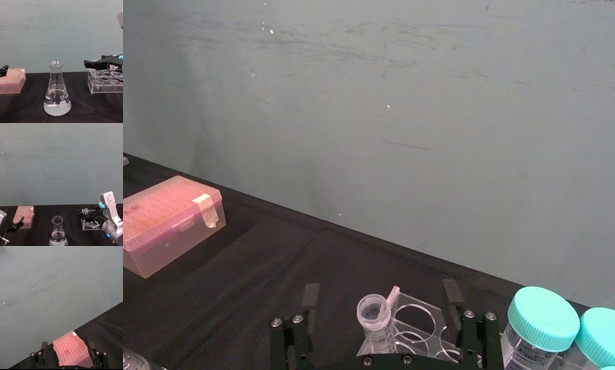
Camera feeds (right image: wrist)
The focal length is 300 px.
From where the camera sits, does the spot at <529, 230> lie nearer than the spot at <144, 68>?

yes

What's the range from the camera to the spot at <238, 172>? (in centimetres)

Around 98.0 cm.

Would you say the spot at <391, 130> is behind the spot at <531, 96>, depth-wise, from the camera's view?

yes

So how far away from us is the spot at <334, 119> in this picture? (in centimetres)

That's 73.7 cm.

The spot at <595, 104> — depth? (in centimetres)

I'd say 50.2 cm.

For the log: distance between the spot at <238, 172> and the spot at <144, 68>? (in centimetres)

Roughly 42.0 cm in a straight line.

